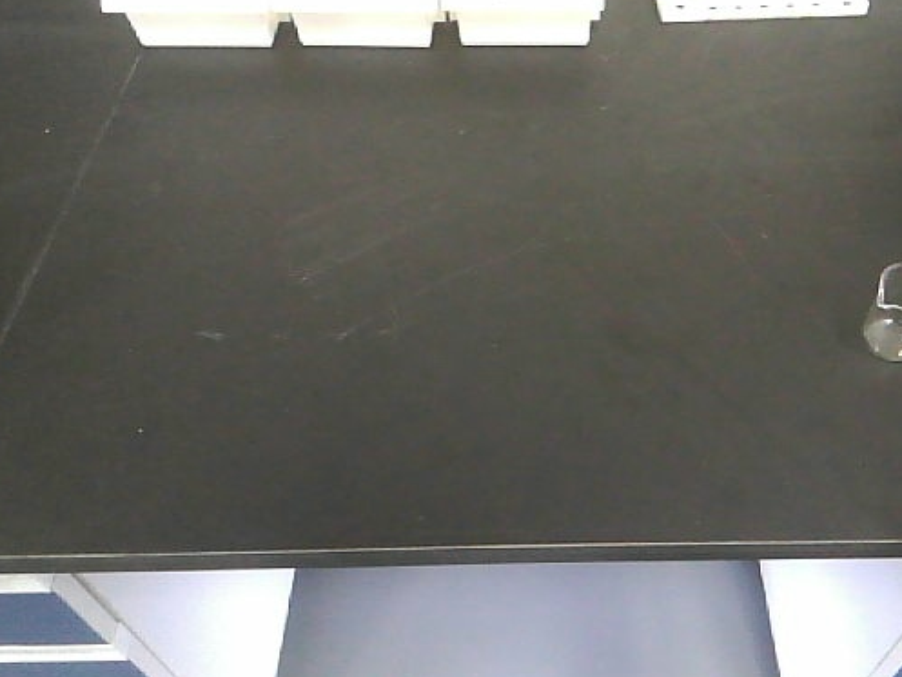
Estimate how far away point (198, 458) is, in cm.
60.2
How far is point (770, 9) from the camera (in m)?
0.946
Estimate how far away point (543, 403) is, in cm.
62.7
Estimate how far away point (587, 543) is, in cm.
56.0
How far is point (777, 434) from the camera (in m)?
0.608
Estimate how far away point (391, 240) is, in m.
0.730
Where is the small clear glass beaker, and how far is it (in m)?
(892, 336), 0.664 m
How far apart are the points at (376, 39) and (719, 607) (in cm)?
93.0
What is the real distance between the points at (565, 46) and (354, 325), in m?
0.396
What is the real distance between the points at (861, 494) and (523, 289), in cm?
28.7
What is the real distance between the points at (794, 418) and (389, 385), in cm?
28.5
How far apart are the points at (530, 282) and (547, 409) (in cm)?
11.9
